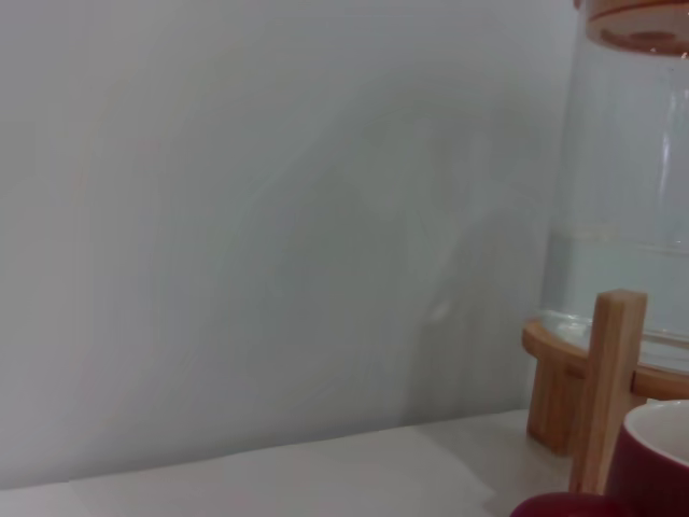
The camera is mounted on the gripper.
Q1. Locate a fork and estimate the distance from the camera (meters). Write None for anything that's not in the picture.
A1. None

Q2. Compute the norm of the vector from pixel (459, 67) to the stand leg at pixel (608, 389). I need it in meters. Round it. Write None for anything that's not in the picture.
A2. Somewhere around 0.25 m.

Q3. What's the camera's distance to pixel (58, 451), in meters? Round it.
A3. Somewhere near 0.38 m.

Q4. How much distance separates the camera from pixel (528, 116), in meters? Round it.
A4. Roughly 0.50 m from the viewpoint.

